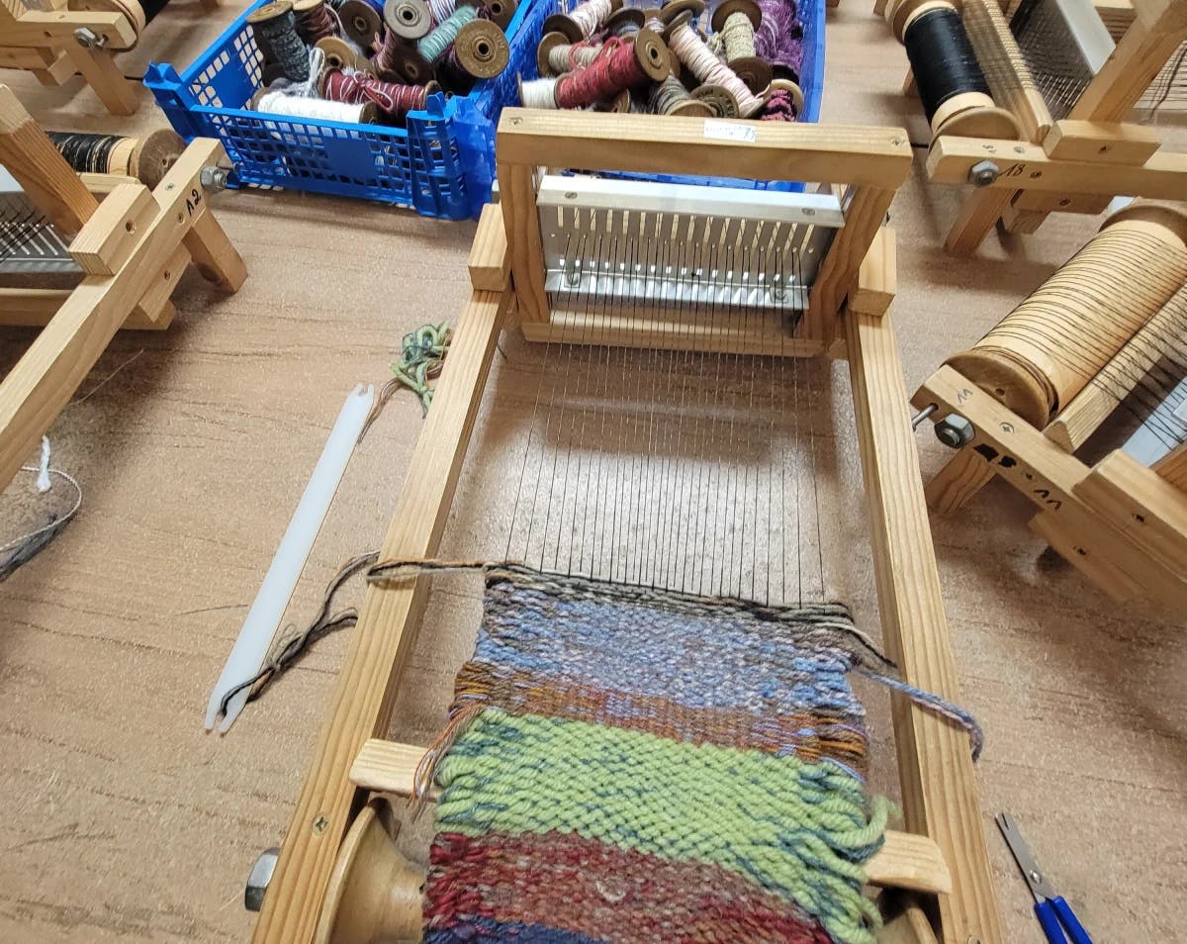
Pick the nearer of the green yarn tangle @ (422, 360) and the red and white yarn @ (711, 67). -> green yarn tangle
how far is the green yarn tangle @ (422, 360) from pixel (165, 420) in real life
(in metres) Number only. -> 0.180
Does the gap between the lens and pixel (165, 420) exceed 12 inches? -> Yes
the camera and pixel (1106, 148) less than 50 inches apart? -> Yes
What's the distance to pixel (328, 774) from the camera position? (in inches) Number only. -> 12.5
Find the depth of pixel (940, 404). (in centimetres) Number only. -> 45.0
